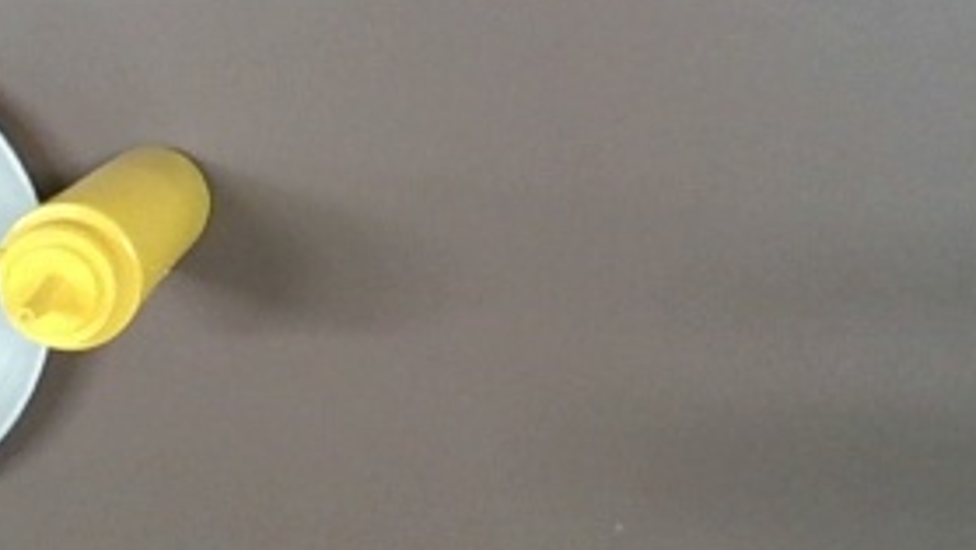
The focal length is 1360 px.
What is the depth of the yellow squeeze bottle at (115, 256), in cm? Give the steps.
Physical size ≈ 4.1 cm
Edges: (58, 198), (149, 290)
Size in pixels = sqrt((149 - 58)^2 + (290 - 198)^2) = 129 px
Depth = focal length * physical size / size in pixels = 1360 * 4.1 / 129 = 43.2 cm
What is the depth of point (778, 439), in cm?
54.4
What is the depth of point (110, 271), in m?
0.419
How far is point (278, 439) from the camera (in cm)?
57.0
